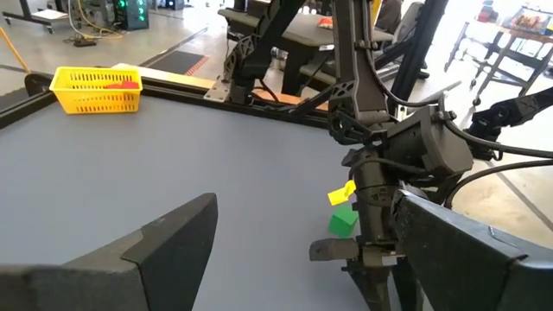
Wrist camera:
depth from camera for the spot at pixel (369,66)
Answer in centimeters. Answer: about 35.4 centimeters
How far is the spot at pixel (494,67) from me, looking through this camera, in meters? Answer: about 3.465 meters
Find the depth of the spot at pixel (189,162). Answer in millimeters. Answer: about 481 millimeters
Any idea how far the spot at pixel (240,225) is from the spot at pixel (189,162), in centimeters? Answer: about 16.2 centimeters
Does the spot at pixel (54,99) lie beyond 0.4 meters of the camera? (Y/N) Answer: Y
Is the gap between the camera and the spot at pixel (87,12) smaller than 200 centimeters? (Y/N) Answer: N
